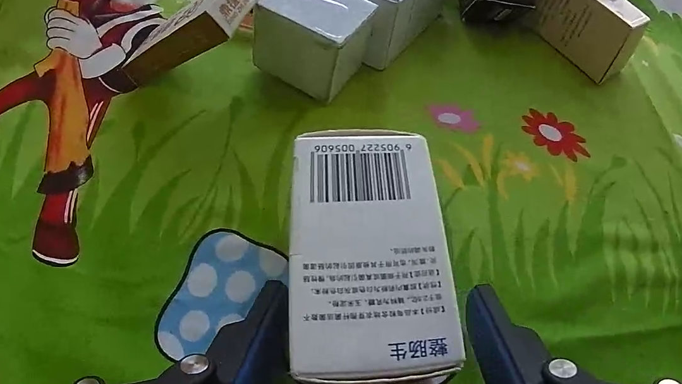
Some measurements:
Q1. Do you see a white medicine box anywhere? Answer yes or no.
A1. yes

